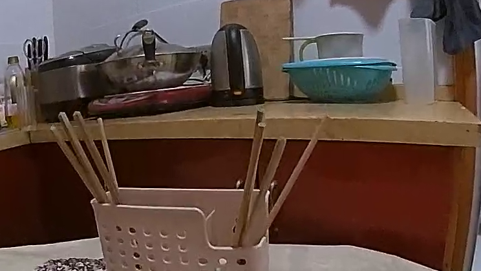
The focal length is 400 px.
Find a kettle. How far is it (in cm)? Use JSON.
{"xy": [236, 77], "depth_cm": 103.1}
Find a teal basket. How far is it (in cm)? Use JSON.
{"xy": [326, 81], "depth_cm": 93.0}
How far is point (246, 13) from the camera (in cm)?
122.0
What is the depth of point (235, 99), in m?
1.05
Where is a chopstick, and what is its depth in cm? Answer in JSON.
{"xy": [236, 241], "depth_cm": 36.9}
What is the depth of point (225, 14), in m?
1.26
